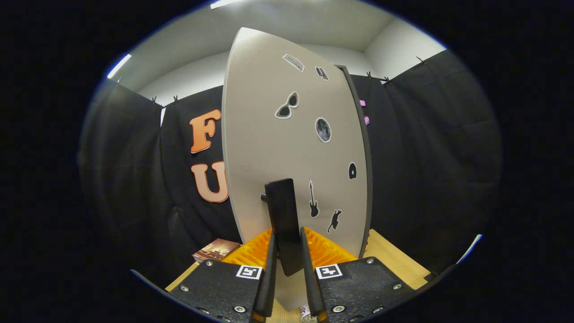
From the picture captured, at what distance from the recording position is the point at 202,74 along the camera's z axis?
2.949ft

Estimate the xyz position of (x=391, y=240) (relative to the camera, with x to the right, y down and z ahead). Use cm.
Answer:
(87.3, 72.9, 90.2)

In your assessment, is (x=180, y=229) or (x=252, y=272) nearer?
(x=252, y=272)

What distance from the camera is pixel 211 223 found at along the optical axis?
877 mm

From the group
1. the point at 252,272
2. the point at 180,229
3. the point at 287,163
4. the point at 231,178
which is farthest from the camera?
the point at 180,229

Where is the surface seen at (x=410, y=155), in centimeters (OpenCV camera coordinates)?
(88.0, -9.7, 81.7)

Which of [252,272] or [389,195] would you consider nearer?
[252,272]

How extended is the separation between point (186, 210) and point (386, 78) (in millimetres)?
2040

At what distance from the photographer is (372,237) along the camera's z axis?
720 millimetres

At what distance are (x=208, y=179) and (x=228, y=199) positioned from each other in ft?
0.66

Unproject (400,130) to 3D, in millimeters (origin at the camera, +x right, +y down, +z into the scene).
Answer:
(840, -322, 864)

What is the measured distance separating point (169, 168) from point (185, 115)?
1.538ft

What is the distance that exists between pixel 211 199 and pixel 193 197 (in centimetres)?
17.0

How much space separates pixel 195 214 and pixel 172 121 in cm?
84.5

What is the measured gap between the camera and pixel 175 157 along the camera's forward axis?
838 millimetres

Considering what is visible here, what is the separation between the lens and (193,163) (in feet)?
2.79

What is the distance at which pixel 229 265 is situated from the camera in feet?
0.22

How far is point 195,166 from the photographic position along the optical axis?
852mm

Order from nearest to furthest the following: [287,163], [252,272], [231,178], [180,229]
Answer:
1. [252,272]
2. [231,178]
3. [287,163]
4. [180,229]

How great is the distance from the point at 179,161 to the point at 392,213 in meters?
1.68

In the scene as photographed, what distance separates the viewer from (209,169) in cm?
84.8

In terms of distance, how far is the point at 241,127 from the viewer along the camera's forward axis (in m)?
0.14
